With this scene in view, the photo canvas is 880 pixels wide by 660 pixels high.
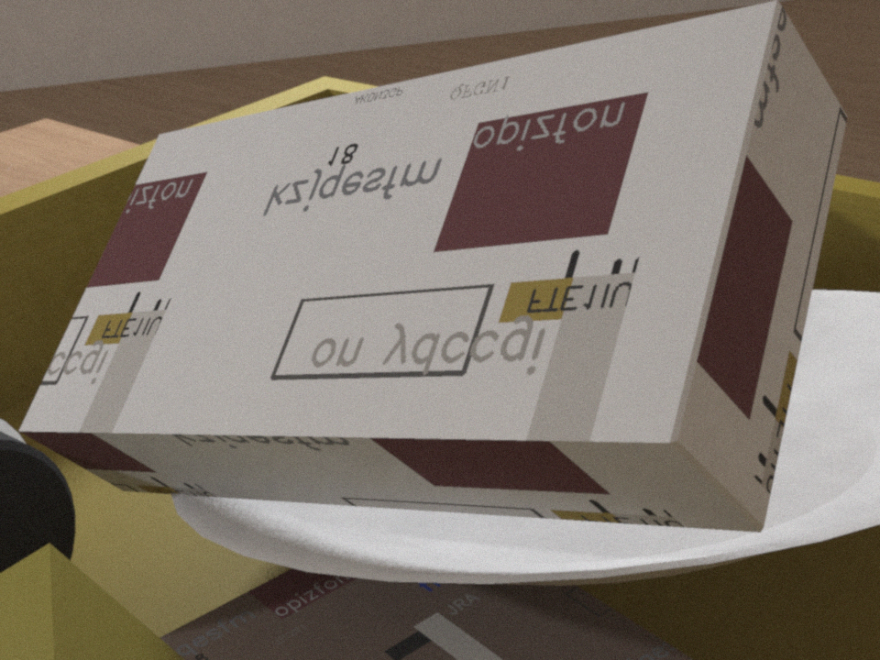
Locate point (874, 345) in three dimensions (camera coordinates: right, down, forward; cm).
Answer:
(13.0, 0.5, 38.3)

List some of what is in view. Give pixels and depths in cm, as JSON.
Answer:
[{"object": "box", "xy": [472, 289], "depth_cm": 24.4}]

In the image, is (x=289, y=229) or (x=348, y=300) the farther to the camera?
(x=289, y=229)

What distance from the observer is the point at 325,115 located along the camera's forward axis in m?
0.306

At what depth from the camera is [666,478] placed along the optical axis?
0.698 feet

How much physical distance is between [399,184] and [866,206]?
22.5 cm

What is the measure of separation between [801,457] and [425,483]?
120 millimetres

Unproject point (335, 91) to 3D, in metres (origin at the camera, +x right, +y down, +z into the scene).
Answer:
(-0.046, -0.105, 0.563)

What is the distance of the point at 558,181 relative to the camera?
24.5 centimetres

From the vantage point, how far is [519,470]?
9.09 inches

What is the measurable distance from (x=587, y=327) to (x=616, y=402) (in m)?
0.018

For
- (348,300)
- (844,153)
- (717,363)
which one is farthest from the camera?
(844,153)

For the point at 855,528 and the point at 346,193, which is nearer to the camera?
the point at 855,528

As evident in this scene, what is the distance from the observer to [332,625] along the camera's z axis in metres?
0.309

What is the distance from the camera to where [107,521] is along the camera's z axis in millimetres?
404

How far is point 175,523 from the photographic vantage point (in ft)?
1.317

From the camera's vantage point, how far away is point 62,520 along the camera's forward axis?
0.335m
